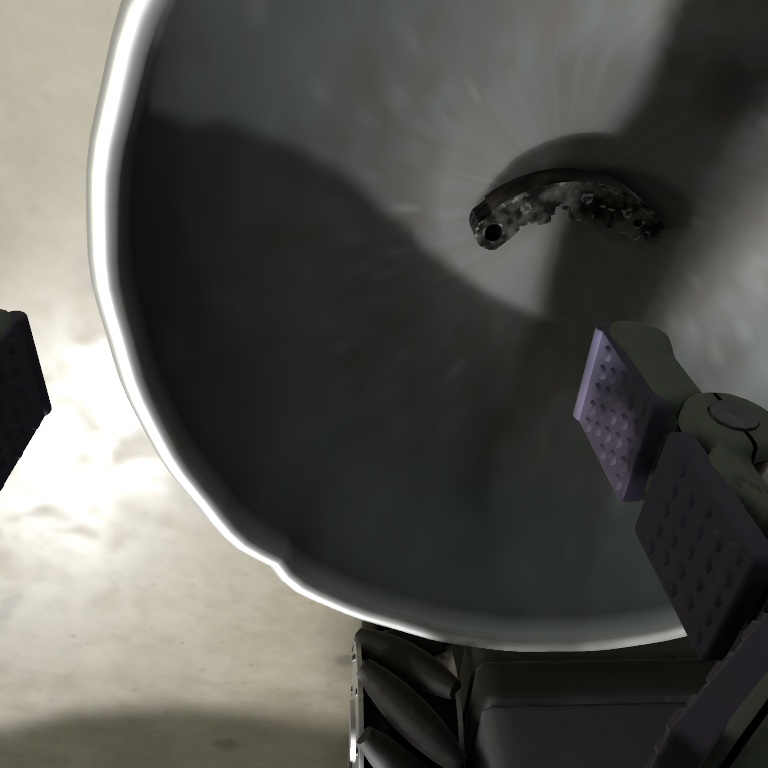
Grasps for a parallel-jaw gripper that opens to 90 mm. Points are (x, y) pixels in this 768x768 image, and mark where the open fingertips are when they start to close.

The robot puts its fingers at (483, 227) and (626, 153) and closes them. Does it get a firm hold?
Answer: No

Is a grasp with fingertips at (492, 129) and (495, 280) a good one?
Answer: Yes

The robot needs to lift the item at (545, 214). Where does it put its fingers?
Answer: [[560, 234], [574, 143]]

